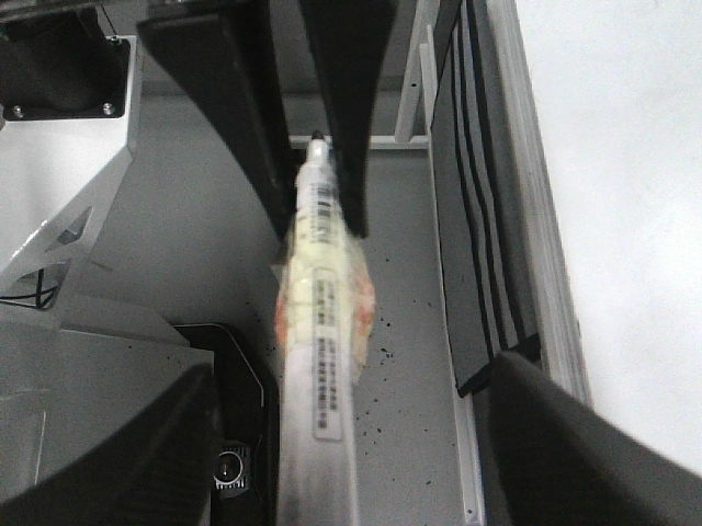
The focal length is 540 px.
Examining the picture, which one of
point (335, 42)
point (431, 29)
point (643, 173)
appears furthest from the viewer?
point (431, 29)

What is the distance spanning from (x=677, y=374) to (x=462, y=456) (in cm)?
44.7

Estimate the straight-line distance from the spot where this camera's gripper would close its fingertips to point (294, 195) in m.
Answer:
0.06

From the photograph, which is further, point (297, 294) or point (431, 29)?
point (431, 29)

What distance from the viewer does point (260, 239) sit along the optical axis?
1.21m

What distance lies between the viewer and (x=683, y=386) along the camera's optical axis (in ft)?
0.75

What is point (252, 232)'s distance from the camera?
1.21m

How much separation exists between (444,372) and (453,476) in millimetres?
194

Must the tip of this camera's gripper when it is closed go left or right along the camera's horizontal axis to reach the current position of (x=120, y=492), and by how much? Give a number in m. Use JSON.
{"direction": "left", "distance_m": 0.031}

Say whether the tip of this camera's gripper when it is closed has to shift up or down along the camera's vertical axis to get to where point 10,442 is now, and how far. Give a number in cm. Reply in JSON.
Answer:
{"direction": "down", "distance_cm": 13.7}

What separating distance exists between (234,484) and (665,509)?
0.89 metres

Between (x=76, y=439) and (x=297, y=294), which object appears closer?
(x=297, y=294)

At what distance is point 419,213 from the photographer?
1.23 m

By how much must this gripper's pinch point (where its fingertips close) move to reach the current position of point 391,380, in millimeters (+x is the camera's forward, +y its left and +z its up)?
(974, -72, -231)

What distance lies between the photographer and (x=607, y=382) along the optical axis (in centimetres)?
25.5

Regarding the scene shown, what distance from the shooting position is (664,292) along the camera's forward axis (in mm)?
243

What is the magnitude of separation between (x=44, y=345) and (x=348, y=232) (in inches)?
20.74

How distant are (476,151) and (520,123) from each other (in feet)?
0.53

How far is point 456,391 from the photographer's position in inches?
26.11

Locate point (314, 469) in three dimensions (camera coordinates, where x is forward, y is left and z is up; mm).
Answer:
(78, 6, -32)

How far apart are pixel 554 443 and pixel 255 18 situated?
0.12 meters

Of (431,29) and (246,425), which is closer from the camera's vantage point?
(431,29)

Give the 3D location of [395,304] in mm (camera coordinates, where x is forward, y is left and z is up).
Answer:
(1154, -86, -113)

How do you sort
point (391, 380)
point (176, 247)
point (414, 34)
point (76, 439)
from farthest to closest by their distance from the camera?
point (176, 247)
point (391, 380)
point (414, 34)
point (76, 439)

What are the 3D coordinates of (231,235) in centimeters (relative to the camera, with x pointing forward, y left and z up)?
(120.9, 27.8, 3.7)

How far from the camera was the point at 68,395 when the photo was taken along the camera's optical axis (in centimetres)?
56.3

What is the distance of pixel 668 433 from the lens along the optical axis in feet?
0.75
